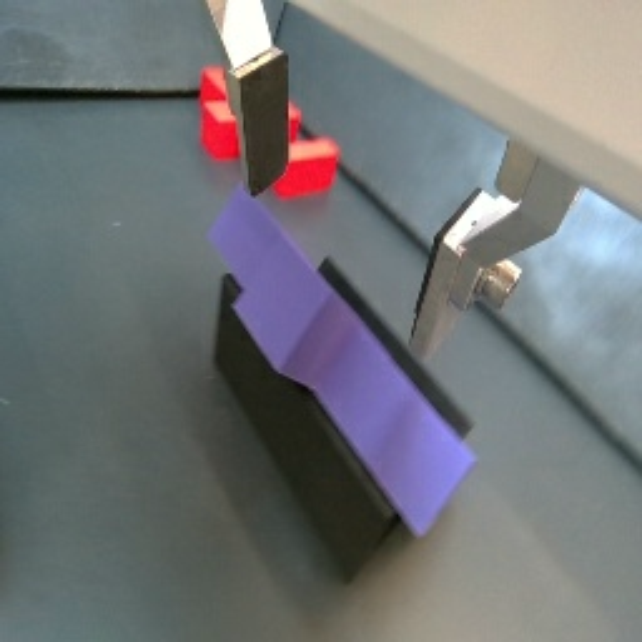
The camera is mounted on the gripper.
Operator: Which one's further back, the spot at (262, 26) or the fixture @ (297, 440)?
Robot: My answer is the fixture @ (297, 440).
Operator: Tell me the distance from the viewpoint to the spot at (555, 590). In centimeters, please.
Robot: It's 20.9 cm away.
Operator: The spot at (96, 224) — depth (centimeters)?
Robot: Maybe 27.5 cm.
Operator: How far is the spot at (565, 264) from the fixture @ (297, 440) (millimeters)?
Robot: My estimate is 275 mm.
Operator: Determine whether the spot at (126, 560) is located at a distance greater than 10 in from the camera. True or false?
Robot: False.
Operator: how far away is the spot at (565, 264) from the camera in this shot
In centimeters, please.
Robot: It's 32.9 cm away.
